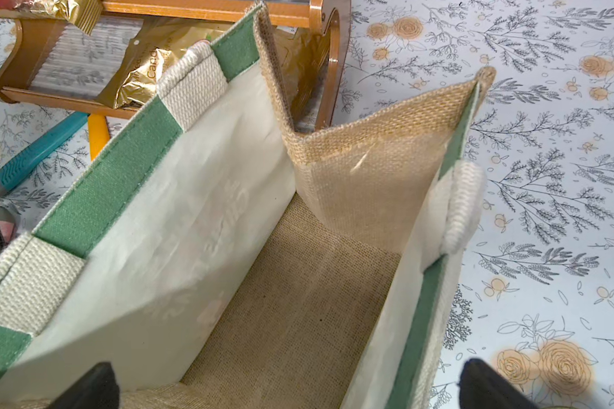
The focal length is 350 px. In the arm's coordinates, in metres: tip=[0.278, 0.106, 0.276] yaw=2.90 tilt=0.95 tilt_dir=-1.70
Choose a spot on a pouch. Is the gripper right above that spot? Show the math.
Pouch: pixel (159, 218)
Going straight down, the gripper lands at: (327, 377)
Offset right in the image ≈ -0.097 m
Offset up in the image ≈ 0.084 m
Image right, in the arm's axes = (cos(yaw), sin(yaw)) = (cos(2.90), sin(2.90)) = (-0.971, 0.239)
Image up, in the arm's axes = (-sin(yaw), cos(yaw)) = (-0.239, -0.971)
Move = offset right * image right + offset up * image up = -0.097 * (-0.971, 0.239) + 0.084 * (-0.239, -0.971) = (0.074, -0.105) m
Target = tip + move = (0.278, 0.106) + (0.074, -0.105) = (0.352, 0.001) m
Distance to move = sqrt(0.074^2 + (-0.105)^2) = 0.128 m
Lined up (within 0.02 m)? 0.128 >= 0.02, so no
